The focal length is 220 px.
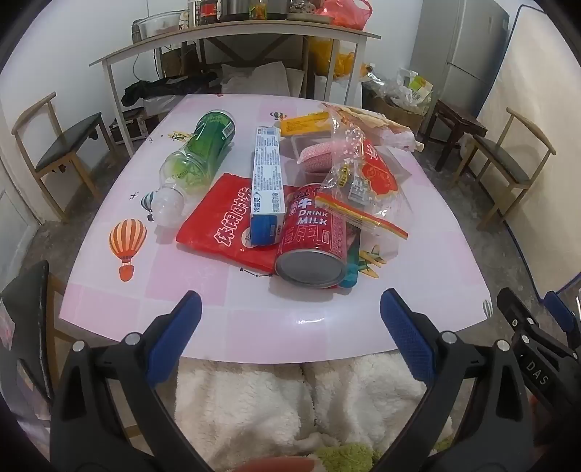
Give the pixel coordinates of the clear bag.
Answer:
[363,189]

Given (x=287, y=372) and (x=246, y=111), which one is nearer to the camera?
(x=287, y=372)

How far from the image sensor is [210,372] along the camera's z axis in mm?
168

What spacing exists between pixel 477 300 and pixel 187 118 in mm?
678

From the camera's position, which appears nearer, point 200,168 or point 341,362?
point 341,362

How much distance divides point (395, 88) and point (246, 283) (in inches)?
68.04

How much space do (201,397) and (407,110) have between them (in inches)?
67.23

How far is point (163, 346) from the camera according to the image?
6.7 centimetres

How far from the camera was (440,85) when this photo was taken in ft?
3.84

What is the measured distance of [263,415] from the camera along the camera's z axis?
15.1cm

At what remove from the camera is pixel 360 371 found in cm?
17.4

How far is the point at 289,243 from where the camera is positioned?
7.36 inches

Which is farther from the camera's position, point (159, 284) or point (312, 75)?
point (312, 75)

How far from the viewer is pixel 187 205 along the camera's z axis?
0.866 feet

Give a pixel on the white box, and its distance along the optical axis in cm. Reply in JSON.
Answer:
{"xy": [267, 181], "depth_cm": 23.9}

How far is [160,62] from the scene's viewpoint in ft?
3.23

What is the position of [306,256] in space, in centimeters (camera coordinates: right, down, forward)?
(1.2, 1.8, 18.3)

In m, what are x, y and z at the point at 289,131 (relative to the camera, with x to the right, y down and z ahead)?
(-0.004, -0.163, 0.330)

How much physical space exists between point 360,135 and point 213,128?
0.715 feet
